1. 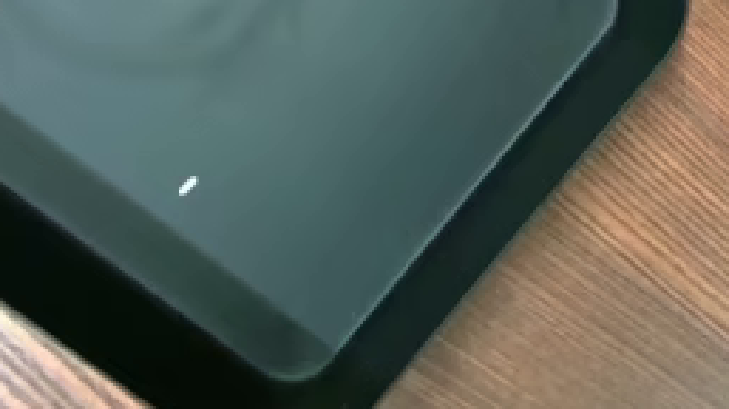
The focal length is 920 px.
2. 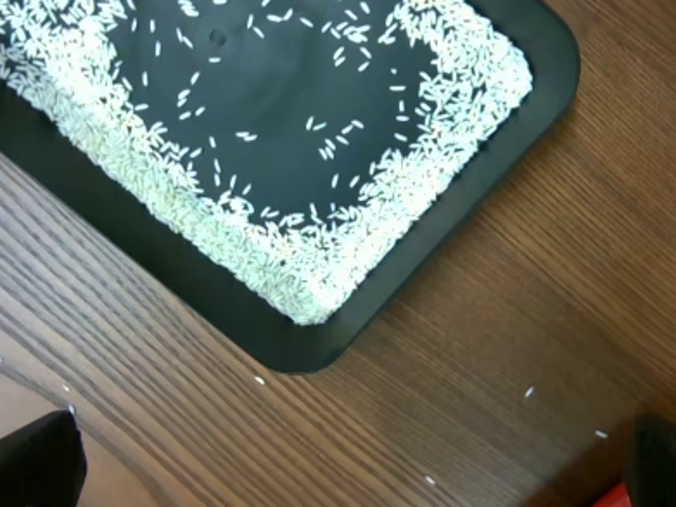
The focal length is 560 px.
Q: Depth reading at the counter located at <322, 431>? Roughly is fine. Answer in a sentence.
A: The distance from the camera to the counter located at <322, 431> is 0.30 m.
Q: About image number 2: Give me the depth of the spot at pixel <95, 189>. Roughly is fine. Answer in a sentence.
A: From the lens, the spot at pixel <95, 189> is about 0.27 m away.
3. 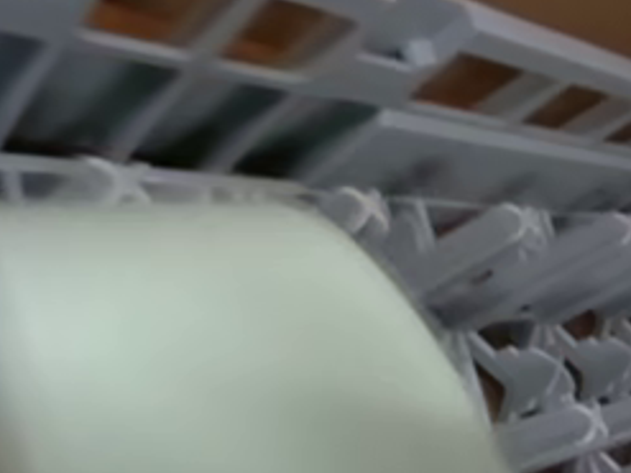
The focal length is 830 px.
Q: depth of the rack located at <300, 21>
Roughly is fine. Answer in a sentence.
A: In camera coordinates, the rack located at <300, 21> has a depth of 0.21 m.
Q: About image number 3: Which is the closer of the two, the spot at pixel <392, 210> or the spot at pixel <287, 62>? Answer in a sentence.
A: The nearer to the camera, of the spot at pixel <392, 210> and the spot at pixel <287, 62>, is the spot at pixel <287, 62>.
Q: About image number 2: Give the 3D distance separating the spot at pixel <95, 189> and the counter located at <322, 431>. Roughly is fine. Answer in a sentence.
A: distance from the spot at pixel <95, 189> to the counter located at <322, 431> is roughly 0.17 m
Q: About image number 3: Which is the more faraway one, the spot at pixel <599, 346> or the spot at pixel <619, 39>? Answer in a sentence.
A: Between the spot at pixel <619, 39> and the spot at pixel <599, 346>, the one that lies farther from the camera is the spot at pixel <619, 39>.
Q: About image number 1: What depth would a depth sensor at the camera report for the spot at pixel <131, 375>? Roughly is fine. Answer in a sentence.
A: In camera coordinates, the spot at pixel <131, 375> has a depth of 0.28 m.
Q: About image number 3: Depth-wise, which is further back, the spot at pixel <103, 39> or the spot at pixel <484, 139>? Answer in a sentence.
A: Given the spot at pixel <103, 39> and the spot at pixel <484, 139>, the farther one from the lens is the spot at pixel <484, 139>.
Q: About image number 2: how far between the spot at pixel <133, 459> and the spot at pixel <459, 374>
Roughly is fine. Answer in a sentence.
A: The Euclidean distance from the spot at pixel <133, 459> to the spot at pixel <459, 374> measures 0.19 m.
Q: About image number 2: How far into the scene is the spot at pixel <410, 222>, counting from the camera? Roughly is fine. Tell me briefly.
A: The depth of the spot at pixel <410, 222> is 0.26 m.
